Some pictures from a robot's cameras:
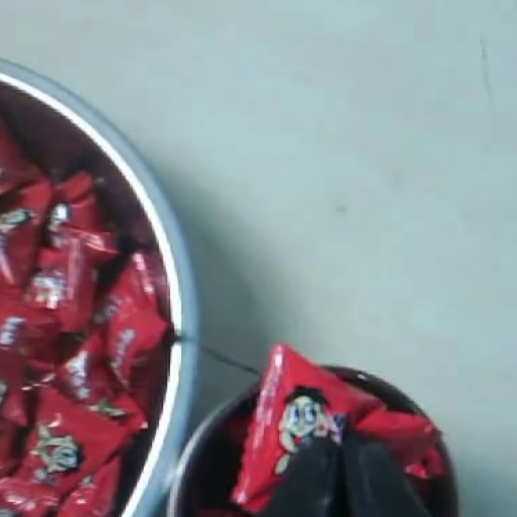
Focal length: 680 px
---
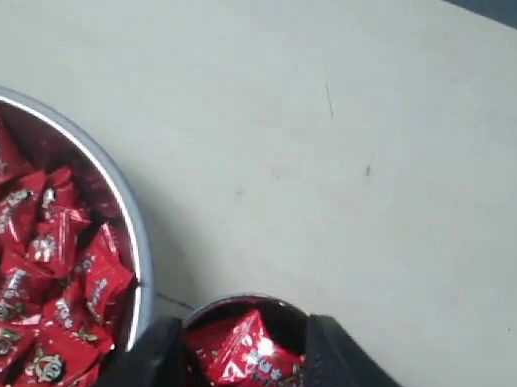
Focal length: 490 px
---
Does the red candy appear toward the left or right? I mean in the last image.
left

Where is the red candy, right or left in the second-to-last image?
left

